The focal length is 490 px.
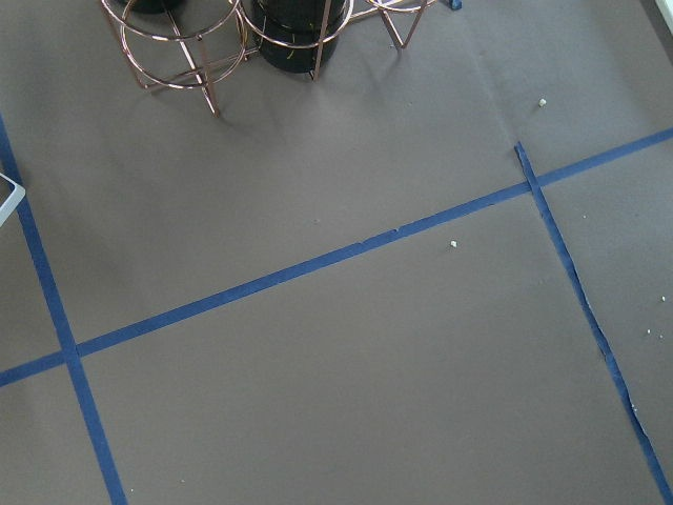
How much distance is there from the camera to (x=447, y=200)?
1.379 feet

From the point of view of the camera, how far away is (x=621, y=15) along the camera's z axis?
47.7cm

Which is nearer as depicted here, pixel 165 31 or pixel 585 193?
pixel 165 31

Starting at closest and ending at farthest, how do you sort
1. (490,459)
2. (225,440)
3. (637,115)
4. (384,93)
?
(225,440) < (490,459) < (384,93) < (637,115)

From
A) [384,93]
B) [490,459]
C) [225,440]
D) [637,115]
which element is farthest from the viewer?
[637,115]

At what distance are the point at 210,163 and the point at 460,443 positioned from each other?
30.0cm

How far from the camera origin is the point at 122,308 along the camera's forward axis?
14.47 inches

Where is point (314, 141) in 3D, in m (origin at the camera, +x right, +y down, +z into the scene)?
(-0.019, -0.096, 0.410)

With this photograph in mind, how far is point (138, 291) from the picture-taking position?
1.217 feet

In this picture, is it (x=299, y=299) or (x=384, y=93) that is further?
(x=384, y=93)

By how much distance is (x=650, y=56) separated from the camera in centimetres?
47.5

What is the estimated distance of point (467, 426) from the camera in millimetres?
393

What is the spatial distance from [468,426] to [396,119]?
263mm

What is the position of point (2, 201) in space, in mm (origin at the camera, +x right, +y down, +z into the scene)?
(-250, -40, 365)

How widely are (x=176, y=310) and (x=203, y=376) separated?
0.054 m

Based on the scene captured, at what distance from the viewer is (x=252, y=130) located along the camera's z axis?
0.404 meters

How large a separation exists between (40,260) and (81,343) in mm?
70

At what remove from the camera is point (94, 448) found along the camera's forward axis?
350 millimetres

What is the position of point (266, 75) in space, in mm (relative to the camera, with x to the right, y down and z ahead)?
(-59, -152, 413)

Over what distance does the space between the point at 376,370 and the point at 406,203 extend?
141 mm

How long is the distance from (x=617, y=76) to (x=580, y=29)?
57mm

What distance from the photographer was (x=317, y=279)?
1.290 ft

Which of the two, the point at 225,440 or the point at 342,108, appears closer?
the point at 225,440
